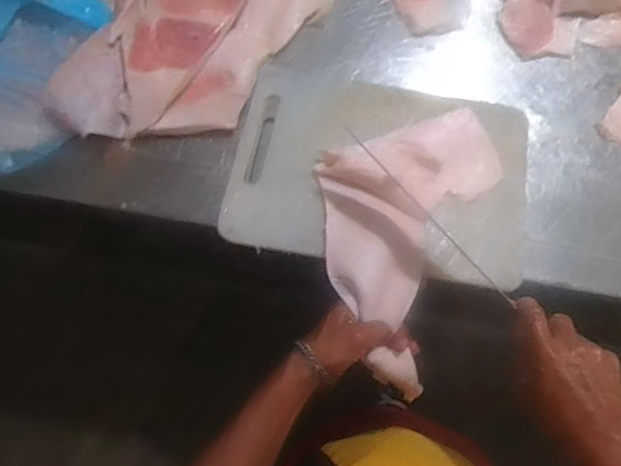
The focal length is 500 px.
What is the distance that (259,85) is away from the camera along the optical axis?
2.041ft

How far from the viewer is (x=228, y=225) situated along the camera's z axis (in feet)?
1.87

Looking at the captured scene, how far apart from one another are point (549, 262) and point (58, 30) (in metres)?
0.63

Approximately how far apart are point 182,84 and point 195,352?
0.79 metres

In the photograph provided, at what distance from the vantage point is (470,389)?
4.043ft

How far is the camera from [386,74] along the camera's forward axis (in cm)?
64.8

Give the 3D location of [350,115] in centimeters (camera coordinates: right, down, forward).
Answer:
(4.9, -14.4, 61.2)

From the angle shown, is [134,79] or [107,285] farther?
[107,285]

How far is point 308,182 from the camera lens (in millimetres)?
583

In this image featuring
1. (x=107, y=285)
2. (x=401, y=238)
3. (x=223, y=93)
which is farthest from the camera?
(x=107, y=285)

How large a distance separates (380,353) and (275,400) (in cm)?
11.9

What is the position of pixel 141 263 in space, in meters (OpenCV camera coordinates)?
(-0.359, 0.065, 1.094)

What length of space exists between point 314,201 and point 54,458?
0.97 meters

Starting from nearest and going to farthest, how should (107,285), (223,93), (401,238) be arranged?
(401,238) < (223,93) < (107,285)

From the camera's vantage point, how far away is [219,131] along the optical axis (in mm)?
629

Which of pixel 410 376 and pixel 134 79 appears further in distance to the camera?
pixel 134 79

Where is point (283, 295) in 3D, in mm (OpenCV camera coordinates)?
(-63, 152, 1235)

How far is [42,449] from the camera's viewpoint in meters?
1.13

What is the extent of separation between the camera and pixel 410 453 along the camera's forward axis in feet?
1.88

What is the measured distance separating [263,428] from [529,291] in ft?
3.10

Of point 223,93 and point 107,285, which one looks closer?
point 223,93

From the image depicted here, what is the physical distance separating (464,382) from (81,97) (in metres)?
1.05

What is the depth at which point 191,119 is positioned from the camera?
2.016ft
